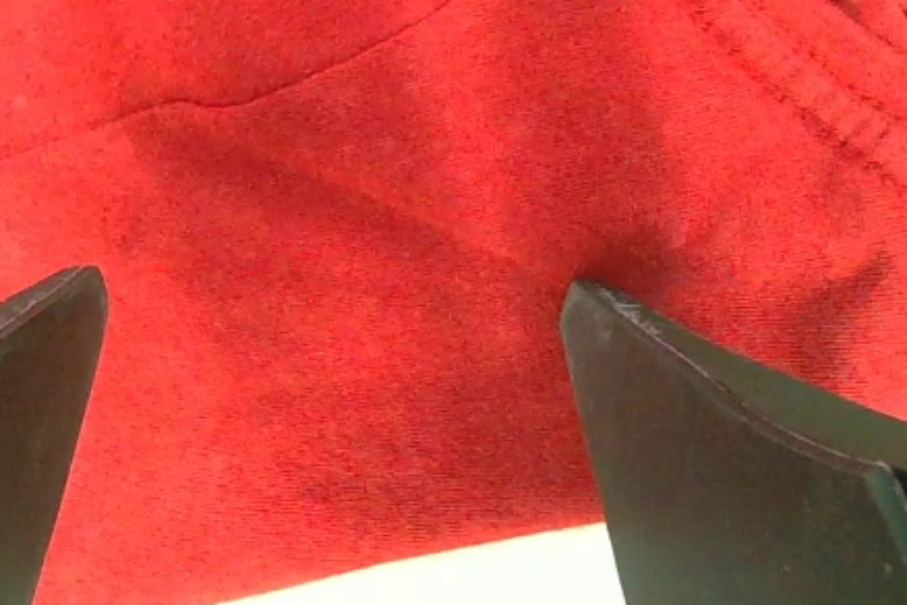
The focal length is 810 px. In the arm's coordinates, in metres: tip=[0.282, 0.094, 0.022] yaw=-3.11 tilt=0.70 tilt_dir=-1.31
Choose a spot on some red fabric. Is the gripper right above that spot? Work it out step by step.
Red fabric: pixel (357, 27)
Going straight down, the gripper lands at: (338, 289)
Gap right in the image ≈ 0.003 m
Gap up in the image ≈ 0.050 m
Image right, in the arm's axes = (cos(yaw), sin(yaw)) = (cos(-3.11), sin(-3.11)) = (-1.000, -0.032)
Image up, in the arm's axes = (-sin(yaw), cos(yaw)) = (0.032, -1.000)
Move = gap right · image right + gap up · image up = 0.003 · (-1.000, -0.032) + 0.050 · (0.032, -1.000) = (-0.001, -0.050) m
Goal = tip + move = (0.282, 0.094) + (-0.001, -0.050) = (0.281, 0.044) m
Length of the move = √((-0.001)² + (-0.050)²) = 0.050 m
Lined up (within 0.02 m)? 0.050 ≥ 0.02, so no
